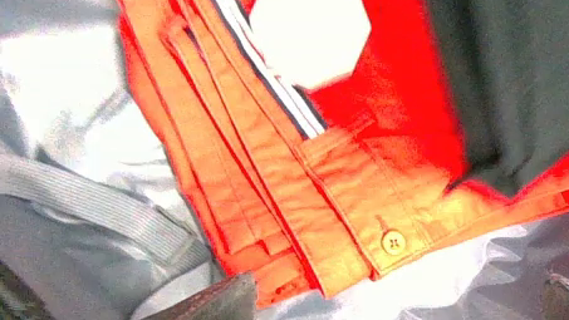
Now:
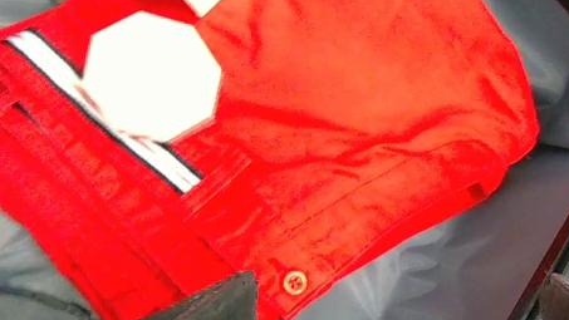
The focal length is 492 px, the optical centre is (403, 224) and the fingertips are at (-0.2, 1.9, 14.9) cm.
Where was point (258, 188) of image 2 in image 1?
[376, 148]
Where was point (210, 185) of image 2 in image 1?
[333, 136]
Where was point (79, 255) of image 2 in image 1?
[205, 177]
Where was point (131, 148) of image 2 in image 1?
[272, 87]
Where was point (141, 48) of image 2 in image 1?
out of view
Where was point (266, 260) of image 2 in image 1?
[373, 215]
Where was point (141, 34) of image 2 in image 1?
out of view
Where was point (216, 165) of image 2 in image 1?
[342, 119]
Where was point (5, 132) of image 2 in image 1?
[171, 51]
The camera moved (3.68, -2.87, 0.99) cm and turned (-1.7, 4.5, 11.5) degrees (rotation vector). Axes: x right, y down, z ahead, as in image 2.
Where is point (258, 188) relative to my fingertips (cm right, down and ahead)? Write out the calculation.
Match in image 1: (376, 148)
Lens distortion: small
With the camera's turn undone = (376, 148) rotated by (1.7, -4.5, -11.5) degrees = (321, 143)
Shift in x = 321 - 258 = 63 px
Pixels from centre = 321 - 403 = -82 px
Depth = (focal length * move right - pixels from centre * move ahead) / shift = (492 * 3.68 - (-82) * 0.99) / 63 = (1810.56 - (-81.18)) / 63 = 1891.74 / 63 = 30.0 cm
Right of the camera = (x - centre x) * depth / focal length = (258 - 403) * 30.0 / 492 = -8.8 cm
Down from the camera = (y - centre y) * depth / focal length = (188 - 224) * 30.0 / 492 = -2.2 cm
Offset = (right, down, depth) - fingertips = (-8.8, -2.2, 30.0) - (-0.2, 1.9, 14.9) = (-8.6, -4.1, 15.1) cm
If I closed now, would that point be between the fingertips? no
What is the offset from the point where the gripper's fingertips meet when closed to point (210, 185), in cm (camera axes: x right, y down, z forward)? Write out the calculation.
Match in image 1: (333, 136)
Lens distortion: small
With the camera's turn undone = (333, 136) rotated by (1.7, -4.5, -11.5) degrees = (275, 139)
Shift in x = 275 - 210 = 65 px
Pixels from centre = 275 - 403 = -128 px
Depth = (focal length * move right - pixels from centre * move ahead) / shift = (492 * 3.68 - (-128) * 0.99) / 65 = (1810.56 - (-126.72)) / 65 = 1937.28 / 65 = 29.8 cm
Right of the camera = (x - centre x) * depth / focal length = (210 - 403) * 29.8 / 492 = -11.7 cm
Down from the camera = (y - centre y) * depth / focal length = (185 - 224) * 29.8 / 492 = -2.4 cm
Offset = (right, down, depth) - fingertips = (-11.7, -2.4, 29.8) - (-0.2, 1.9, 14.9) = (-11.5, -4.3, 14.9) cm
If I closed now, would that point be between the fingertips? no
